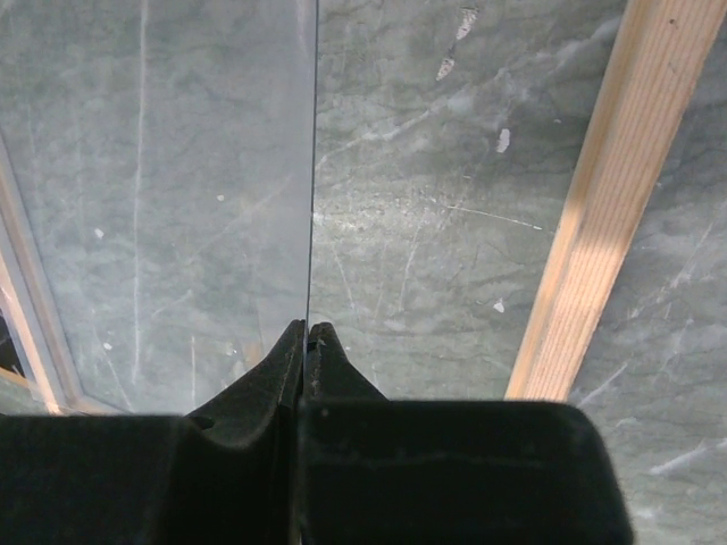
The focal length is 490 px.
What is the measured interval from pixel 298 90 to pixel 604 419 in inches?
7.27

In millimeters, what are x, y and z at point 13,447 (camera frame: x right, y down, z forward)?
(-23, 11, 30)

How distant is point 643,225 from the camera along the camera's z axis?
17.0 cm

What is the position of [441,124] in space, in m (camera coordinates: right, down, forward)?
(0.027, -0.053, 0.178)

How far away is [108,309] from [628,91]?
11.86 inches

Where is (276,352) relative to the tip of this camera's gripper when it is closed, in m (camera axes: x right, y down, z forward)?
(-0.005, 0.001, -0.034)

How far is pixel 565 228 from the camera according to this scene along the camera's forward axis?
0.18m

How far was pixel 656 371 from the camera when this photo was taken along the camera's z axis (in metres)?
0.19

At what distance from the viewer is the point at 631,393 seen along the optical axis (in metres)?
0.20

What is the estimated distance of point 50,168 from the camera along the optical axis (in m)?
0.27

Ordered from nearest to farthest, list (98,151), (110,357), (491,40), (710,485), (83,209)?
(491,40), (710,485), (98,151), (83,209), (110,357)

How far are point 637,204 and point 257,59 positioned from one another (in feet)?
0.48

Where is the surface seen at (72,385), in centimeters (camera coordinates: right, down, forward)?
(-22.8, 8.8, 36.9)

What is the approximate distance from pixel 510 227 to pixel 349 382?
11.5 centimetres

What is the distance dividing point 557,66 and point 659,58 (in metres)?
0.03

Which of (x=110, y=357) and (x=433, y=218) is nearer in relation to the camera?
(x=433, y=218)

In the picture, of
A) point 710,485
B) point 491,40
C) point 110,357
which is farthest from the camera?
point 110,357

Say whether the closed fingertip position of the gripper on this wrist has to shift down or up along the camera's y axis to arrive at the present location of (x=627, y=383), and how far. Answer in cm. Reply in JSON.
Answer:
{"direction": "down", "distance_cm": 2.6}

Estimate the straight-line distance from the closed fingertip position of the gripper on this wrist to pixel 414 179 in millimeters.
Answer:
77

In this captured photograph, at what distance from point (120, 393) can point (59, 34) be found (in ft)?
0.80

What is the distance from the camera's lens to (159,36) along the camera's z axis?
201 mm

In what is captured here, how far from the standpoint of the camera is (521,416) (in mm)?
34

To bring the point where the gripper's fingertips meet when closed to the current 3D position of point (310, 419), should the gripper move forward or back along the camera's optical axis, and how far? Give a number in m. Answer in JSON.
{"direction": "back", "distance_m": 0.115}

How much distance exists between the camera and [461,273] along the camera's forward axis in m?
0.20

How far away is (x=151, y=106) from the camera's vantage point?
0.720 feet

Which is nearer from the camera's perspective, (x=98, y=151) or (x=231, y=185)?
(x=231, y=185)

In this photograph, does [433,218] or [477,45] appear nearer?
[477,45]
